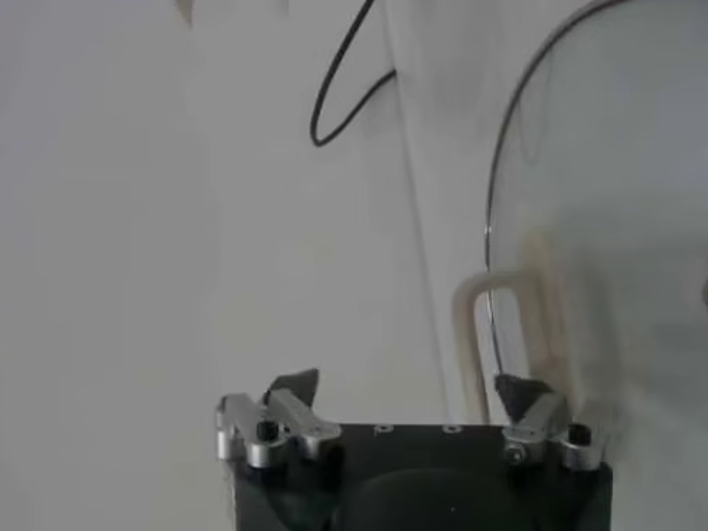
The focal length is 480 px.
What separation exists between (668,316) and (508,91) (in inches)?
7.18

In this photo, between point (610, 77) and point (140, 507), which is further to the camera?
point (140, 507)

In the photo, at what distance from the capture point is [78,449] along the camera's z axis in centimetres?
57.2

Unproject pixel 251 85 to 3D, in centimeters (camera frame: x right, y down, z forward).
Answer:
(-12.7, -22.4, 60.1)

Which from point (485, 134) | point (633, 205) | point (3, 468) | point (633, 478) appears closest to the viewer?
point (633, 205)

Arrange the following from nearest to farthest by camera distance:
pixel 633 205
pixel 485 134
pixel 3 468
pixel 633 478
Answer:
pixel 633 205, pixel 633 478, pixel 485 134, pixel 3 468

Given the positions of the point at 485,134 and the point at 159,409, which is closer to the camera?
the point at 485,134

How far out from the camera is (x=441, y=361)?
1.888 ft

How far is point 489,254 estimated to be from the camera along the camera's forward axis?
0.349 m

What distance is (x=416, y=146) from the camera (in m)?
0.557

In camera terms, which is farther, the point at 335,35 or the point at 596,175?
the point at 335,35

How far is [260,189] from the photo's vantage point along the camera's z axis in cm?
59.8

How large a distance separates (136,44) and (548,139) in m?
0.539

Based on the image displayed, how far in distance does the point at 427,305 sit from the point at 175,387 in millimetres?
322

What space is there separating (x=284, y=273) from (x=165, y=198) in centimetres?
16.9

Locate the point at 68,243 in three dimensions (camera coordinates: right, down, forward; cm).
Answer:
(-33.5, -2.6, 57.7)

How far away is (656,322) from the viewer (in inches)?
6.82

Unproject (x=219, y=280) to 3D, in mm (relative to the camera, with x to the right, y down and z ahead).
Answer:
(-162, 18, 590)

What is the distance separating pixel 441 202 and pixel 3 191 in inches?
19.86

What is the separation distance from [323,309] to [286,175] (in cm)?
17.4

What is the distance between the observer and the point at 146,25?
1.926 feet

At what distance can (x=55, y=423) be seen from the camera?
22.49 inches

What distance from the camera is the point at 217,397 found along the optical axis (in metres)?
0.584
